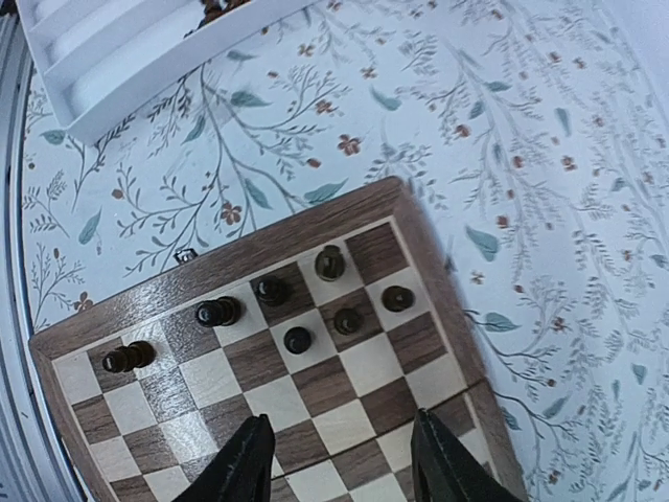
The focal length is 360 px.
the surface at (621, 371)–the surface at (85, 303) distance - 45 cm
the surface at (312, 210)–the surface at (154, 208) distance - 11 cm
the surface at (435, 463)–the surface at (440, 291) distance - 14 cm
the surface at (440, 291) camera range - 21 cm
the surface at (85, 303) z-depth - 21 cm
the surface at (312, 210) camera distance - 21 cm
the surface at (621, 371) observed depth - 24 cm
